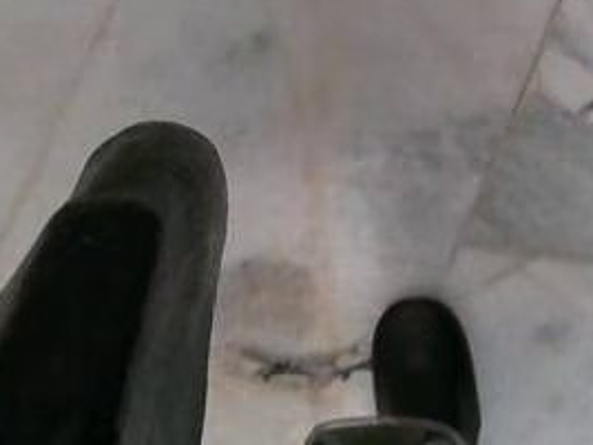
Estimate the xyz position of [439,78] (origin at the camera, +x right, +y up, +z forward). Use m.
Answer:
(0.104, 0.104, 0.648)

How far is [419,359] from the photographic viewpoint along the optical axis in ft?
2.029

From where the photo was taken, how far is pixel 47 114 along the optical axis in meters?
0.686

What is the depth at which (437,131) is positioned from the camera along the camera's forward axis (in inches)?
25.51

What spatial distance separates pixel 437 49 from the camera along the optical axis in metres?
0.648

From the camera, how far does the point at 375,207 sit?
65.4 centimetres

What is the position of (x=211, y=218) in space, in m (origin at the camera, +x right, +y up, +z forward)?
(-0.009, 0.000, 0.094)

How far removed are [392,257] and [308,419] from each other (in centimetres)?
12.9

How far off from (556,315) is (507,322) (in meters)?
0.034

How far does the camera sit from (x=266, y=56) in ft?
2.178

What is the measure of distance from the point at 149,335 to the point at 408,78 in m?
0.604

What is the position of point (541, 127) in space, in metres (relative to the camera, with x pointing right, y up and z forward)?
(0.176, 0.068, 0.639)

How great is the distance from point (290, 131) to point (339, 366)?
0.172m

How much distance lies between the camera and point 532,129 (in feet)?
2.097

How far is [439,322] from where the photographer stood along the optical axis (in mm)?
640

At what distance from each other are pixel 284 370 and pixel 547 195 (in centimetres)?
22.6

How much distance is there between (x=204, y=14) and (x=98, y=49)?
0.086 meters

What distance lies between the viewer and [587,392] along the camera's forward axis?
0.636 metres
